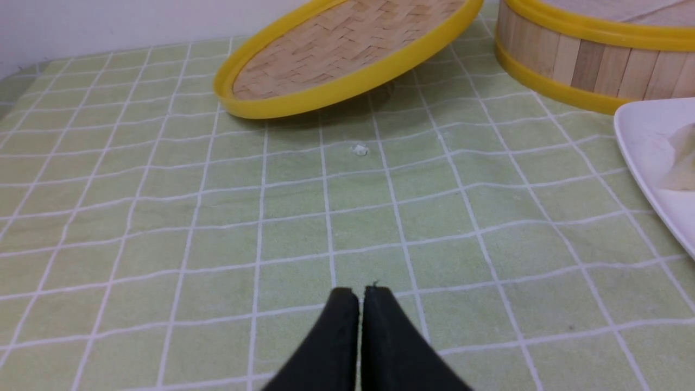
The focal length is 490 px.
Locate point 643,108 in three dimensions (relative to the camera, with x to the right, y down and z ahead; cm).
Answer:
(21.4, -6.8, 35.9)

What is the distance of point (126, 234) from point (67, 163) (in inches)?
4.94

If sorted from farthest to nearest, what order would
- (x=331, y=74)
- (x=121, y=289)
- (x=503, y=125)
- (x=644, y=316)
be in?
(x=331, y=74) → (x=503, y=125) → (x=121, y=289) → (x=644, y=316)

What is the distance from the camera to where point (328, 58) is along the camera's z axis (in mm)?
491

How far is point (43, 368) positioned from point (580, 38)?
423 mm

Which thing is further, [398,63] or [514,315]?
[398,63]

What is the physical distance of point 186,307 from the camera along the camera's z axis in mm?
296

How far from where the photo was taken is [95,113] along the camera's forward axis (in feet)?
1.585

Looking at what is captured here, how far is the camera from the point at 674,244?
29.4 centimetres

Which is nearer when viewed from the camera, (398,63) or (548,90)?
(398,63)

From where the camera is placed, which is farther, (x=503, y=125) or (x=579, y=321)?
(x=503, y=125)

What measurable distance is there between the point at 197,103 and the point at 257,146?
0.106m

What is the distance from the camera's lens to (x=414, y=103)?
44.1 centimetres

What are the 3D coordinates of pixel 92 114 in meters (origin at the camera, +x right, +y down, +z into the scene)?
(-0.252, -0.085, 0.482)

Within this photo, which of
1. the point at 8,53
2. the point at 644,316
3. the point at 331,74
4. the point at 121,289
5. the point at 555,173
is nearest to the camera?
the point at 644,316

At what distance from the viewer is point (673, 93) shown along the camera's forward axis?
371 millimetres

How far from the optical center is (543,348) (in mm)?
254

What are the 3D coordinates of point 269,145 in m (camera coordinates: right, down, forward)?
(-0.068, -0.048, 0.417)

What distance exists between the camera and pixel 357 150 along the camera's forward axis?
0.399m

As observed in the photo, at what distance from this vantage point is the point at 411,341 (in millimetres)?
88

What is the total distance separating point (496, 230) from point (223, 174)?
214 millimetres

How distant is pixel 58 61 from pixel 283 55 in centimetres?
28.2

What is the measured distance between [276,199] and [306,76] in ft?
0.538
